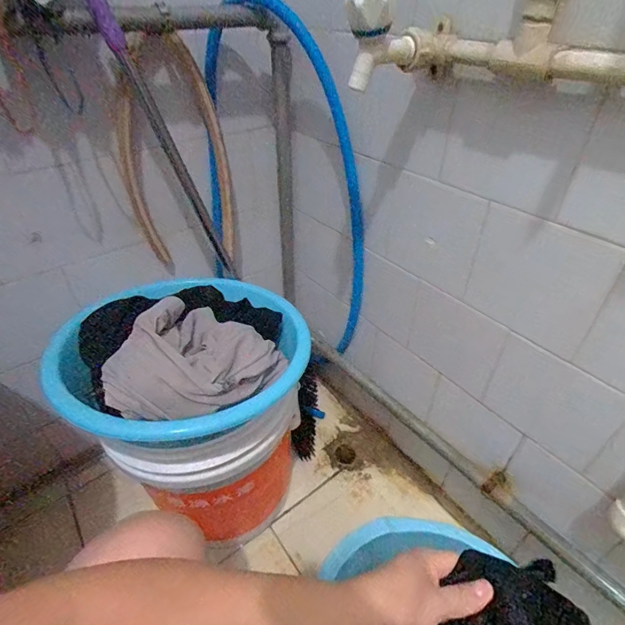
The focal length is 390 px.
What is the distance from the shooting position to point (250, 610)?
0.280 metres

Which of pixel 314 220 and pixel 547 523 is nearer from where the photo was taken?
pixel 547 523

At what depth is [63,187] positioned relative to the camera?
54.9cm

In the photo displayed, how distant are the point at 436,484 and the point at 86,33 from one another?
94.9cm

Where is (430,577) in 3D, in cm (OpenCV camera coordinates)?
(9.6, 21.6, 31.6)

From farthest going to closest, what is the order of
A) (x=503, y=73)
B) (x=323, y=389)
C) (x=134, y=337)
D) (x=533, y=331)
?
(x=323, y=389), (x=533, y=331), (x=134, y=337), (x=503, y=73)

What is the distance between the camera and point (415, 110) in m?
0.489

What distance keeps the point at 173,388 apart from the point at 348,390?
24.06 inches

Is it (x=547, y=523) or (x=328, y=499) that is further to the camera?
(x=328, y=499)

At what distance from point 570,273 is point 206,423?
43.5 cm

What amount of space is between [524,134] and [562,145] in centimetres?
3.9

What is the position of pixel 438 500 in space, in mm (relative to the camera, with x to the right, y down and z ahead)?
(253, 376, 777)

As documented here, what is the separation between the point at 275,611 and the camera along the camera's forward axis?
0.284 metres

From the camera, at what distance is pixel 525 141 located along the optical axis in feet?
1.320

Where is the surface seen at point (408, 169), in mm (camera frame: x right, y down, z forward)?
(133, -199, 538)

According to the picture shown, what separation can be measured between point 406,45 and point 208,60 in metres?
0.349

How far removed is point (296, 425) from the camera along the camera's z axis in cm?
82.5

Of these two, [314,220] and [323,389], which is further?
[323,389]

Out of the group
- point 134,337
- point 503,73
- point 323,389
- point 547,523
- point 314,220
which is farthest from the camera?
point 323,389

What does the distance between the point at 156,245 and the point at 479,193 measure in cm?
54.6

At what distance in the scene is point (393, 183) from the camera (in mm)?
569

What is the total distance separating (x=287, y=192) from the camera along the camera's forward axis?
77.3 cm

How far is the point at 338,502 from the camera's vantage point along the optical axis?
2.621 feet
